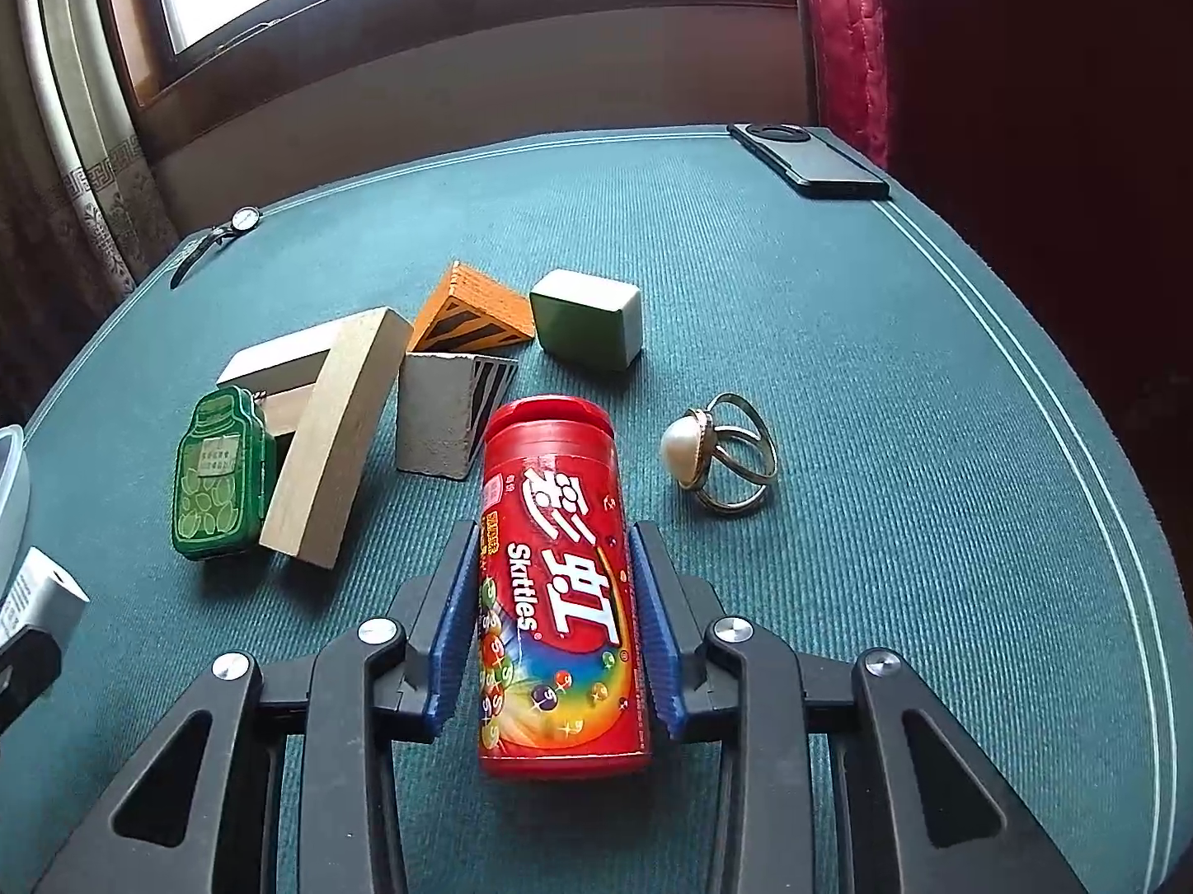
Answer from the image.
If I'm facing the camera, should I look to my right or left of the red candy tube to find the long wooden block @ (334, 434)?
right
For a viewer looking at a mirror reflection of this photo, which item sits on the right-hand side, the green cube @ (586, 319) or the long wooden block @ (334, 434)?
the long wooden block
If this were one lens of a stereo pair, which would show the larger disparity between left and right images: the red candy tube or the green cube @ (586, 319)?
the red candy tube
